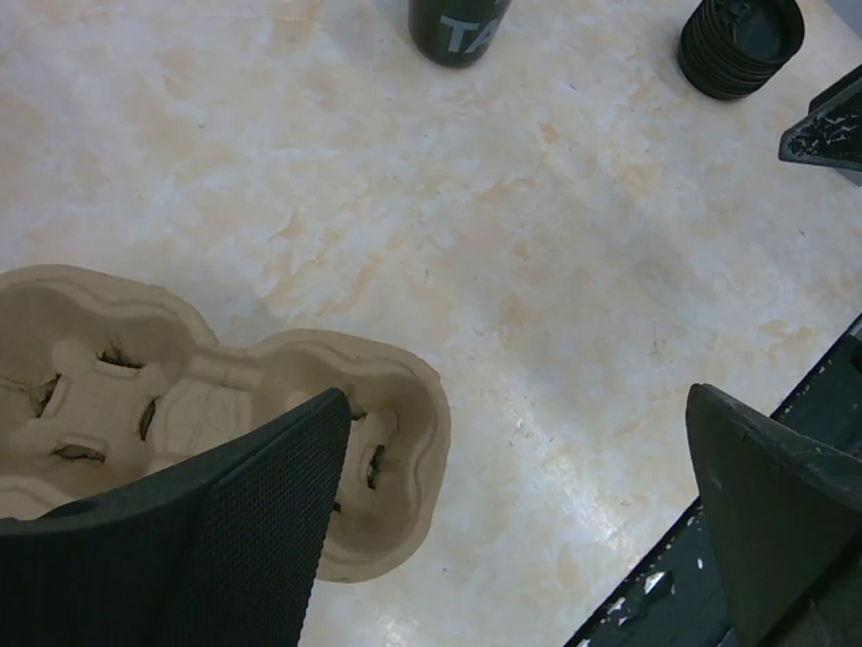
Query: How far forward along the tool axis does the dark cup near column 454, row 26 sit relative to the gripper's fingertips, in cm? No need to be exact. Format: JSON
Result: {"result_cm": 35}
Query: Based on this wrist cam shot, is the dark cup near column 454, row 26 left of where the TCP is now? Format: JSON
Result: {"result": true}
